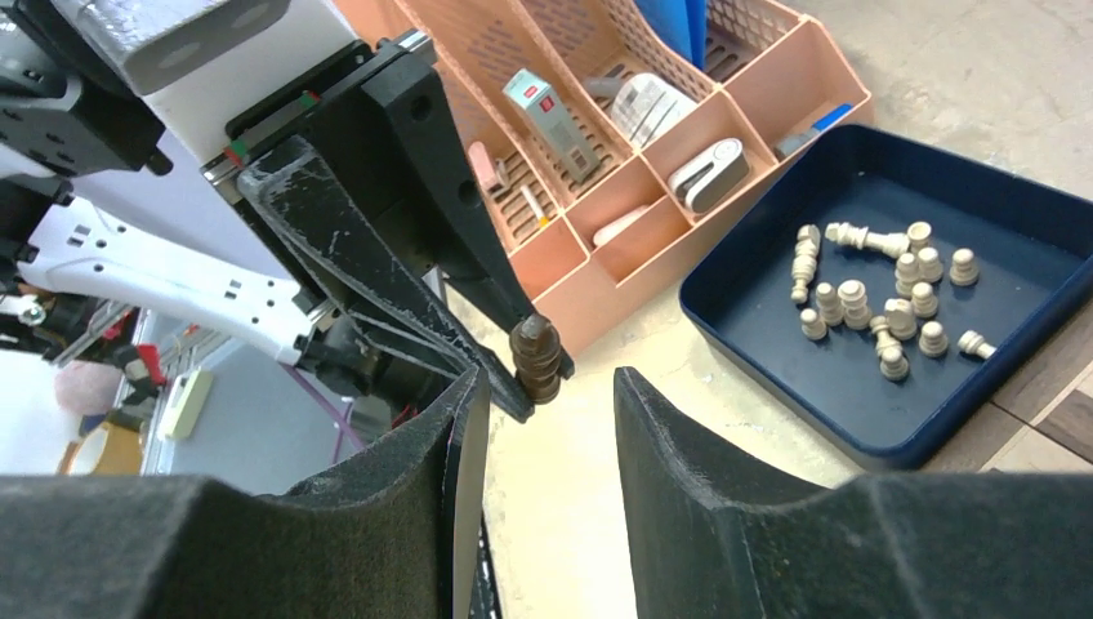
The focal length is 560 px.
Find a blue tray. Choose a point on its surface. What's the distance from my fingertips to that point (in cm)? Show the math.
Where the fingertips would meet: at (550, 376), depth ≈ 15.0 cm
Blue tray: at (870, 179), depth ≈ 43.1 cm
Forward = object depth - fingertip depth = 43.1 - 15.0 = 28.1 cm
Right of the fingertips ≈ 24.5 cm
Down from the fingertips ≈ -12.3 cm
Distance = √(forward² + right² + down²) = √(28.1² + 24.5² + (-12.3)²) = 39.3 cm
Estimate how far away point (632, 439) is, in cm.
10.8
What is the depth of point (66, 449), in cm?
241.4
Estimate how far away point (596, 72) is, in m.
0.658
